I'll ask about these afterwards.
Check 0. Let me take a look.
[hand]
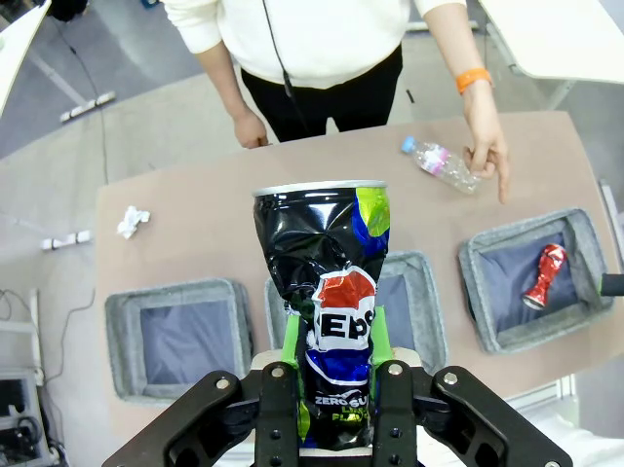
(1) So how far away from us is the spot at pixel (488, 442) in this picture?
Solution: around 3.0 inches
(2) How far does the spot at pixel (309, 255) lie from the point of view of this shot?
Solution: around 4.3 inches
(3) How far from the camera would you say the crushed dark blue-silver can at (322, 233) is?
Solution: around 4.2 inches
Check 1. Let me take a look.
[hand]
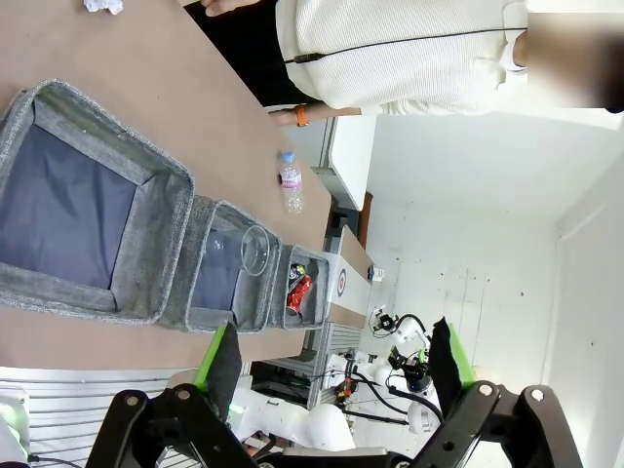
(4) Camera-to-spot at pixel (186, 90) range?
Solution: around 21.6 inches
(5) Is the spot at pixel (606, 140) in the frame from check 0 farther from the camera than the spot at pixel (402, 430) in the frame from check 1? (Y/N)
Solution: N
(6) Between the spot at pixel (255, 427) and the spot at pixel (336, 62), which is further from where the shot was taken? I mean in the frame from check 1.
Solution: the spot at pixel (255, 427)
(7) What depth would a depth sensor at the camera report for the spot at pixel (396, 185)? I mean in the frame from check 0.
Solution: around 27.3 inches
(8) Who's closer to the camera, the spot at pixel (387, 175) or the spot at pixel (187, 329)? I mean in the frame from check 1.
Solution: the spot at pixel (187, 329)
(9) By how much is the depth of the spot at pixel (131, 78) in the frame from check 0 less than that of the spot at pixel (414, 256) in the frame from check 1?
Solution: 64.5 inches
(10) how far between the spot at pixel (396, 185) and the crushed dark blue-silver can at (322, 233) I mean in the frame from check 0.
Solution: around 24.3 inches
